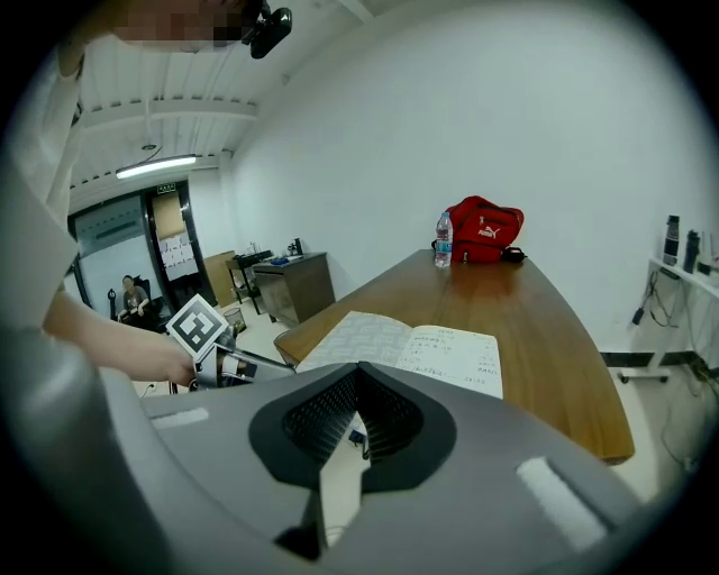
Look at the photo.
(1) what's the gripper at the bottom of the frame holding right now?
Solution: It doesn't appear to be holding anything.
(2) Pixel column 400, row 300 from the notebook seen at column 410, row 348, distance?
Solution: 193 mm
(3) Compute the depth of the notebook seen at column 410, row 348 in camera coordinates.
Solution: 263 mm
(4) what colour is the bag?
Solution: The bag is red.
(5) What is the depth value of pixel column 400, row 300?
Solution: 444 mm
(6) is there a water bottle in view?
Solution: Yes, there's a clear plastic one standing on the wooden table.
